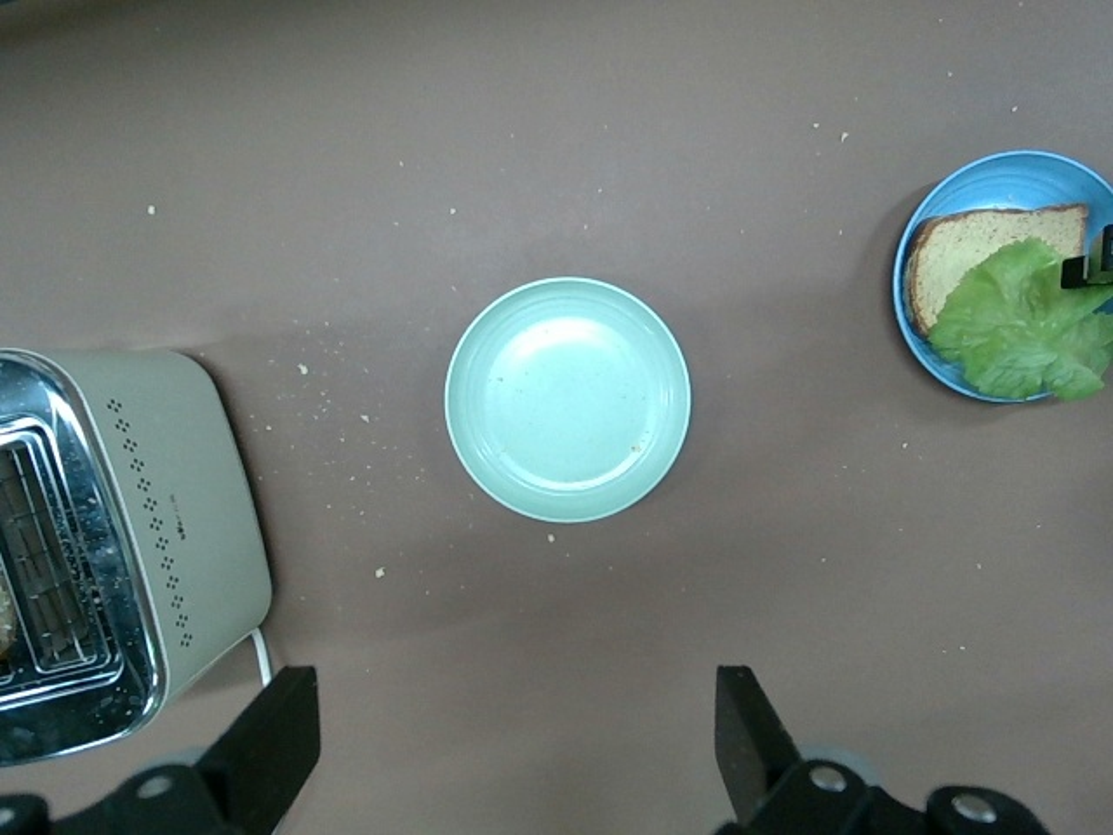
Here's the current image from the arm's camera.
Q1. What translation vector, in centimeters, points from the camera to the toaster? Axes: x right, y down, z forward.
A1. (-25.4, 9.2, 39.9)

